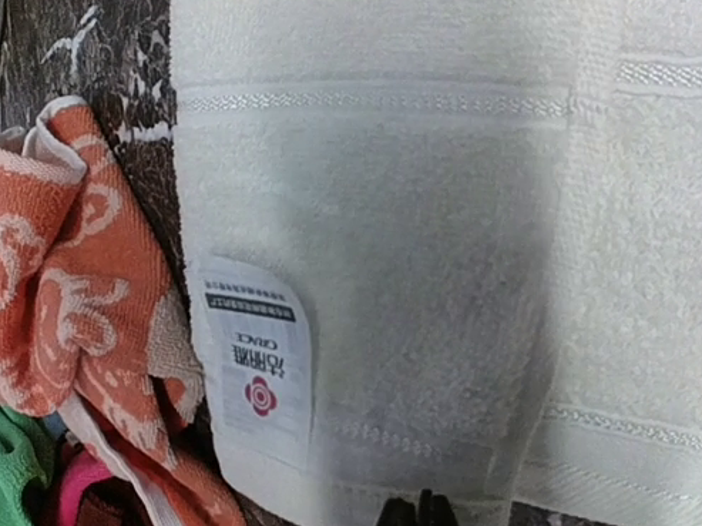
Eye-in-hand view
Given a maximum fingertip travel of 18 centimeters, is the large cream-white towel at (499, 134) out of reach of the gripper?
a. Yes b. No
b. No
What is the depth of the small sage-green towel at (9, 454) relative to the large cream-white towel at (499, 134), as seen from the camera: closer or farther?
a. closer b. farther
b. farther
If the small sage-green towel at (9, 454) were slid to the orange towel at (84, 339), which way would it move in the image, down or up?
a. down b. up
b. up
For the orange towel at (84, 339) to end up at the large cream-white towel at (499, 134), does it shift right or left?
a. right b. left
a. right
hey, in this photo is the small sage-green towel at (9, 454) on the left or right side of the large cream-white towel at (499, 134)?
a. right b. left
b. left
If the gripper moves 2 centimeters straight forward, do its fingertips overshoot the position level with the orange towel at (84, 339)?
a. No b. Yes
a. No
